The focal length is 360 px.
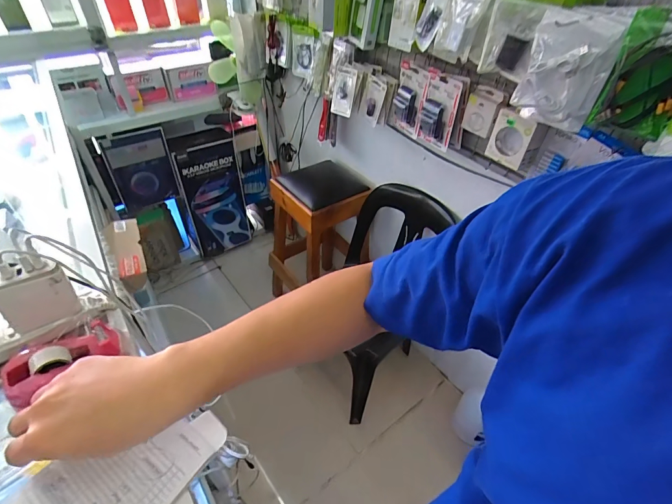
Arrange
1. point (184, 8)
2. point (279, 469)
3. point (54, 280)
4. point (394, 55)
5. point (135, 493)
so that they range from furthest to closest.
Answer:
point (184, 8) > point (279, 469) > point (394, 55) > point (54, 280) > point (135, 493)

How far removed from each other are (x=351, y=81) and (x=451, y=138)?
40.0cm

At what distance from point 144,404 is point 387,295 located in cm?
22.8

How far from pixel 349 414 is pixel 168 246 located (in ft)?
4.061

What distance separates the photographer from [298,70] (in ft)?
4.505

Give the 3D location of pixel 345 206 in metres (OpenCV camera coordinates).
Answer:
(0.033, -0.168, 1.336)

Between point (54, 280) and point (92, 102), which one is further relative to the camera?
point (92, 102)

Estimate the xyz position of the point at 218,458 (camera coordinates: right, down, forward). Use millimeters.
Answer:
(-247, 437, 767)

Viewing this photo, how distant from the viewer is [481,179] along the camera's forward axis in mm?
1066

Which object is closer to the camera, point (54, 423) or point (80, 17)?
point (54, 423)

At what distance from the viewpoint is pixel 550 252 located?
22.1 centimetres

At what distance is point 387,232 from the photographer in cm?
137.6

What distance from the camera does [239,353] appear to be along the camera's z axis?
12.49 inches

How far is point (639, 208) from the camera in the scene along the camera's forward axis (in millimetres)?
193

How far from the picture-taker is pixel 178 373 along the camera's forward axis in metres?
0.299

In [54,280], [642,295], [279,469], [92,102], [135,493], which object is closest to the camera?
[642,295]

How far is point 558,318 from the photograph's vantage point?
212mm

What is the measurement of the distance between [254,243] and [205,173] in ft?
1.745

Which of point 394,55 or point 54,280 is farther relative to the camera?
point 394,55

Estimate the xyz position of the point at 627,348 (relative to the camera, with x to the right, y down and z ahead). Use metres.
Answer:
(0.144, 0.048, 0.180)

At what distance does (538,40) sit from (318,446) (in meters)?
1.374

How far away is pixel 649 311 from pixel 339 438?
139.6cm

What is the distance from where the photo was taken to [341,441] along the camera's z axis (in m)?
1.386
